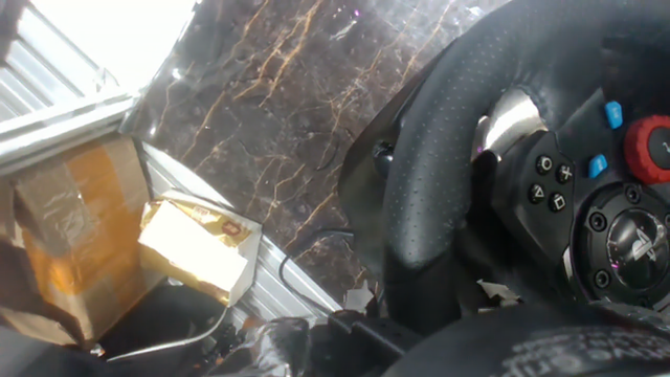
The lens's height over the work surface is 40.9 centimeters.
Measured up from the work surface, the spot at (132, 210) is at 4.1 centimeters.
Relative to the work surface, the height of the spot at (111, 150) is 4.4 centimeters.
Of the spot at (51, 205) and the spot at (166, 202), the spot at (166, 202) is lower.
